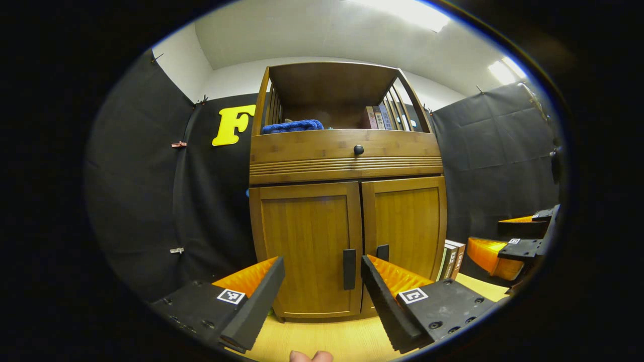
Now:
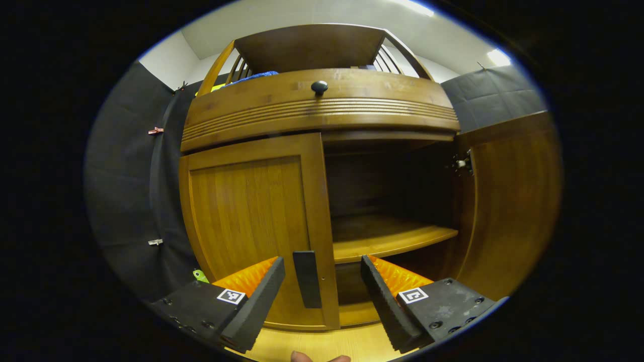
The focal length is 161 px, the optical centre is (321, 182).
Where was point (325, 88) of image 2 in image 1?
[362, 151]
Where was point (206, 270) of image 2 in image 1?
hidden
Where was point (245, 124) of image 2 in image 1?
[309, 172]
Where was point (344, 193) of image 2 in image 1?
hidden
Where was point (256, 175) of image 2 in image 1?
[318, 206]
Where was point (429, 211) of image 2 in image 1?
hidden
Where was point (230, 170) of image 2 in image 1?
[299, 202]
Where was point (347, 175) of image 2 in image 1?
hidden
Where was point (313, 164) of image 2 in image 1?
[354, 200]
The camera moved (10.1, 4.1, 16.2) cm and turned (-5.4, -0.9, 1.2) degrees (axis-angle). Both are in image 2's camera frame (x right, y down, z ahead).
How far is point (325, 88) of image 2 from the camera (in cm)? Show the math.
In image 1: (362, 151)
Lens distortion: too large to triangulate
Depth: about 21.8 cm
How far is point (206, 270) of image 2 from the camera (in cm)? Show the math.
In image 1: hidden, so can't triangulate
Depth: about 22.9 cm
